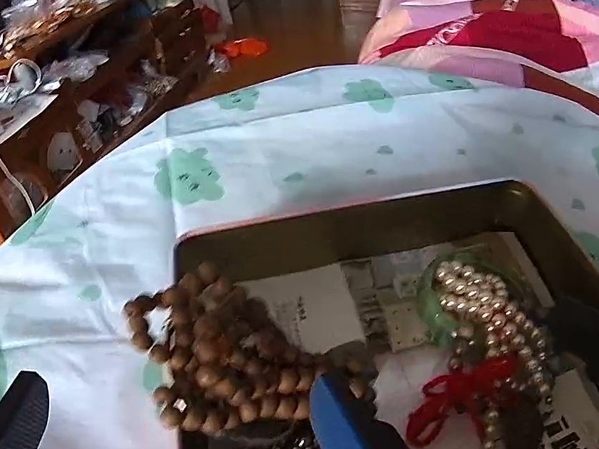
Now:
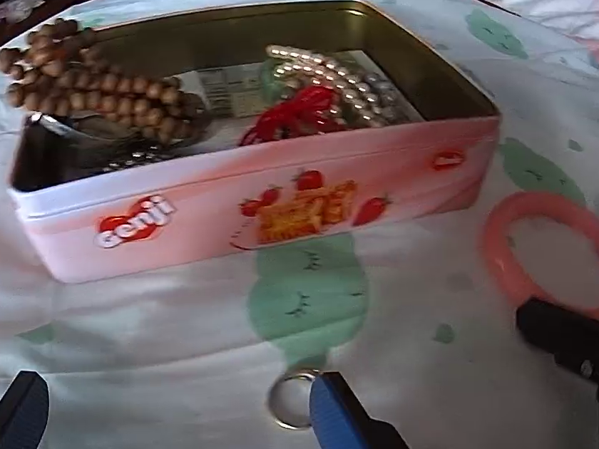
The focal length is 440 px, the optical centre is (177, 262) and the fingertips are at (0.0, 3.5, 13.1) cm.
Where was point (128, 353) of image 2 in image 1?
out of view
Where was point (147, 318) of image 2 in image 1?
out of view
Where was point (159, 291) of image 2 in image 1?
out of view
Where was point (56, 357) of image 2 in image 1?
out of view
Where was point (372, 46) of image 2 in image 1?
[523, 225]
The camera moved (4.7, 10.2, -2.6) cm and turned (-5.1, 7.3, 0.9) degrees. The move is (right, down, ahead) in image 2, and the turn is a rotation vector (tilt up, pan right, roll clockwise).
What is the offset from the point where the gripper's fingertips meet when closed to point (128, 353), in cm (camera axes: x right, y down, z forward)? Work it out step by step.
Match in image 1: out of view, so can't triangulate
Estimated depth ≈ 14.7 cm
Right of the camera = (x - centre x) · depth / focal length = (128 - 177) · 14.7 / 440 = -1.6 cm
Down from the camera = (y - centre y) · depth / focal length = (353 - 262) · 14.7 / 440 = 3.0 cm
From the fingertips = (right, down, depth) - fingertips = (-1.6, 3.0, 14.7) - (0.0, 3.5, 13.1) = (-1.6, -0.5, 1.6) cm
If I closed now, would that point be between the fingertips? no
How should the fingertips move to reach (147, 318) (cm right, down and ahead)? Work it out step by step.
Match in image 1: out of view, so can't triangulate
Estimated depth ≈ 15.6 cm
Right of the camera = (x - centre x) · depth / focal length = (147 - 177) · 15.6 / 440 = -1.1 cm
Down from the camera = (y - centre y) · depth / focal length = (318 - 262) · 15.6 / 440 = 2.0 cm
From the fingertips = (right, down, depth) - fingertips = (-1.1, 2.0, 15.6) - (0.0, 3.5, 13.1) = (-1.1, -1.5, 2.5) cm
If I closed now, would that point be between the fingertips? no
